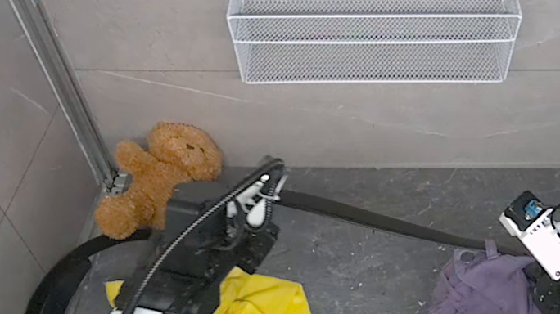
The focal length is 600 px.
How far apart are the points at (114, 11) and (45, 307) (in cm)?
51.7
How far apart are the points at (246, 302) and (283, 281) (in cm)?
8.0
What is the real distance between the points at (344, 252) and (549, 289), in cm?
52.4
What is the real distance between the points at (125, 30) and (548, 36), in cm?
72.7
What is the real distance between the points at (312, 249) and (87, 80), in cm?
52.2
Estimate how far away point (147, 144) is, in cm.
115.2
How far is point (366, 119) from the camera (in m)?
1.175
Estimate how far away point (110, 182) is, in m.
1.242
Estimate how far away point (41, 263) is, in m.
1.032
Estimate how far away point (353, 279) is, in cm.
106.6
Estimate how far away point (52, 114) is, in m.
1.081
